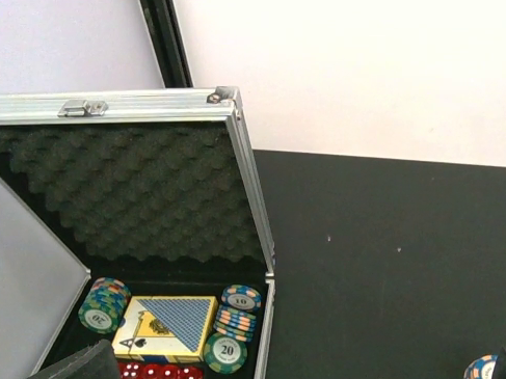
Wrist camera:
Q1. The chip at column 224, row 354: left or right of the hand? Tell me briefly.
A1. Left, judging by the image.

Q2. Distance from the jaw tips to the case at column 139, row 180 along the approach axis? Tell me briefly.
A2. Around 24.1 centimetres forward.

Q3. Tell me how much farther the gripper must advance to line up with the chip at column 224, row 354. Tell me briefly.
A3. 21.3 centimetres along the approach axis.

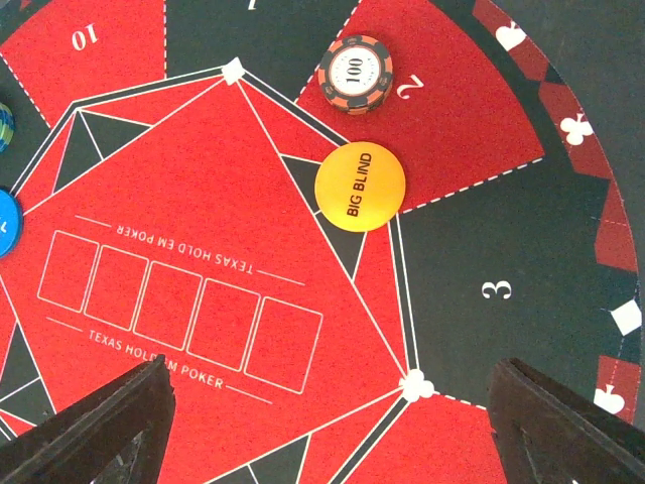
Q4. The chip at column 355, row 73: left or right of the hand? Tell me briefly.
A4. Right, judging by the image.

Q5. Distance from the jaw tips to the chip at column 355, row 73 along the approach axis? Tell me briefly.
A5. Around 15.7 centimetres forward.

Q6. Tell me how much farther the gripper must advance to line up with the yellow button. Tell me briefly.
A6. 13.5 centimetres along the approach axis.

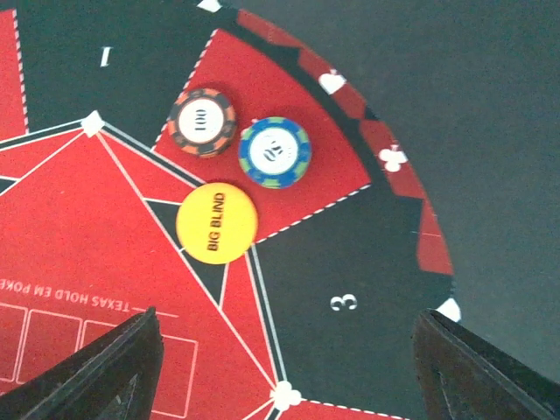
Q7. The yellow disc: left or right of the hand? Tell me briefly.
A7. Left, judging by the image.

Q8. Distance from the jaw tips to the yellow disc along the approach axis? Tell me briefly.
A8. Around 10.9 centimetres forward.

